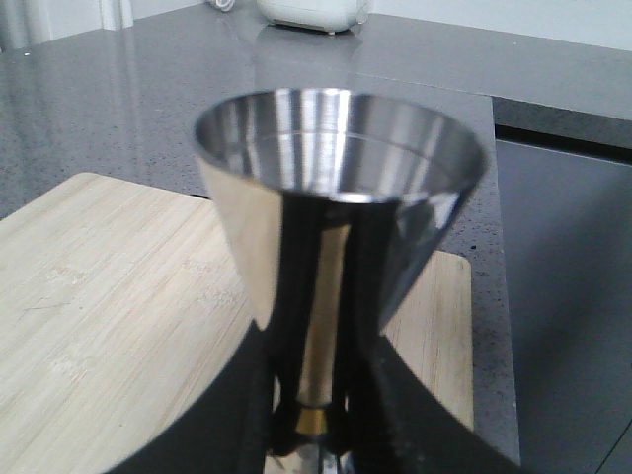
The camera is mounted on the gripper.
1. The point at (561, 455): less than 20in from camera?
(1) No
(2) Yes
1
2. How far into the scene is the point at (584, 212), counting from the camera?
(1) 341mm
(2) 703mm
2
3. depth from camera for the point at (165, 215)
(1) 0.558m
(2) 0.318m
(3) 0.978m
2
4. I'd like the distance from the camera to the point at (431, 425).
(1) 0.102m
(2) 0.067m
2
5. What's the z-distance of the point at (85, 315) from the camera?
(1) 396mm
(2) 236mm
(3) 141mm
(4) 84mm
2
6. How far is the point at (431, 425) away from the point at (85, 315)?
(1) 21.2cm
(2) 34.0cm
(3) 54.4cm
1
